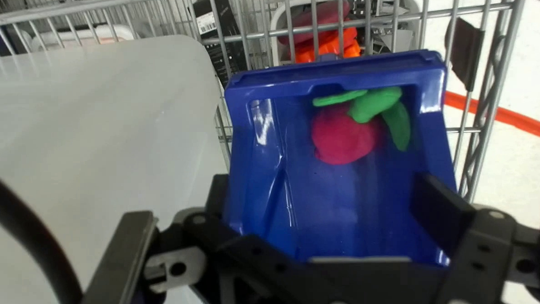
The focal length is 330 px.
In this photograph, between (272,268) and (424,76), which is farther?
(424,76)

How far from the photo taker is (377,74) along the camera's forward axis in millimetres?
210

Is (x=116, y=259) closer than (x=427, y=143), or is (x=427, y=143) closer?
(x=116, y=259)

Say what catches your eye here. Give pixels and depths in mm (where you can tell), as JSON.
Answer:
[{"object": "blue bin", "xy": [290, 84], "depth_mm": 221}, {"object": "purple toy", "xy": [341, 139]}]

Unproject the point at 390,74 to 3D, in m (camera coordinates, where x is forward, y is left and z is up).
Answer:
(0.208, -0.074, 0.048)

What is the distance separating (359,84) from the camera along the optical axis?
8.45 inches

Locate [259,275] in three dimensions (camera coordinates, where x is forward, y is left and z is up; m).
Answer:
(0.082, 0.003, -0.030)

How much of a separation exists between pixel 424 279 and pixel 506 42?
0.866 ft

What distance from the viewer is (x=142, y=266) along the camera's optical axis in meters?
0.095

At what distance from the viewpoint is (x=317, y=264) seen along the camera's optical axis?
0.311 ft

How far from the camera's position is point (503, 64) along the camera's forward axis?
27.7cm

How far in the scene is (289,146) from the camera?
0.276 metres

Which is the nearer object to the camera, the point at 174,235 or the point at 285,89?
the point at 174,235

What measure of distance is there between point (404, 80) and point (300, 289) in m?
0.172

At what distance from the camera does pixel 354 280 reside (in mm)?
88

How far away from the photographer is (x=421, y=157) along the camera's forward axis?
204mm

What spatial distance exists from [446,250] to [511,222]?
2.8cm

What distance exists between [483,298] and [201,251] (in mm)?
75
